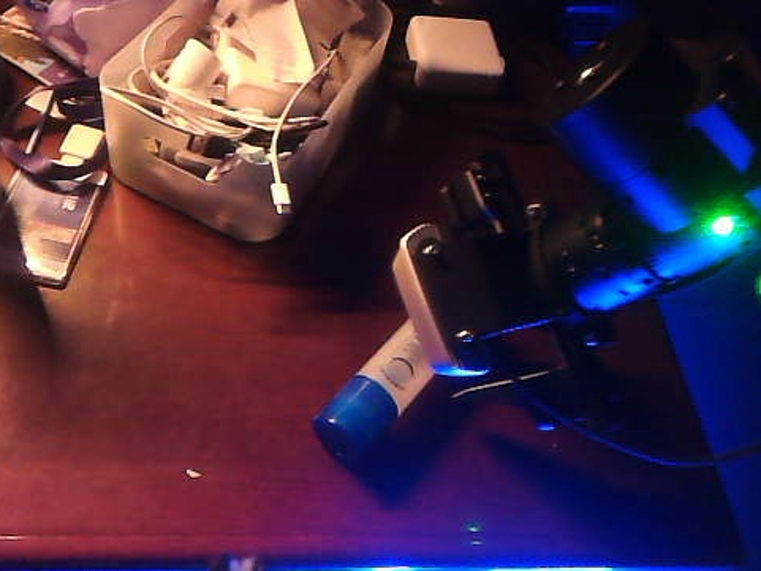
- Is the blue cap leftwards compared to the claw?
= no
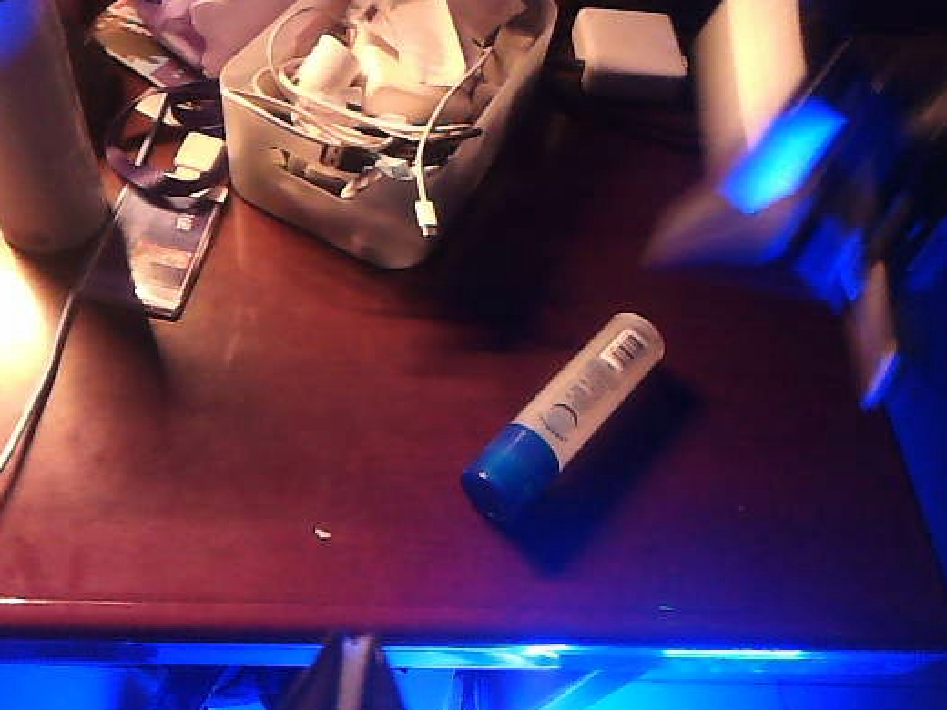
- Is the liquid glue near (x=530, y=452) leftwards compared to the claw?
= no
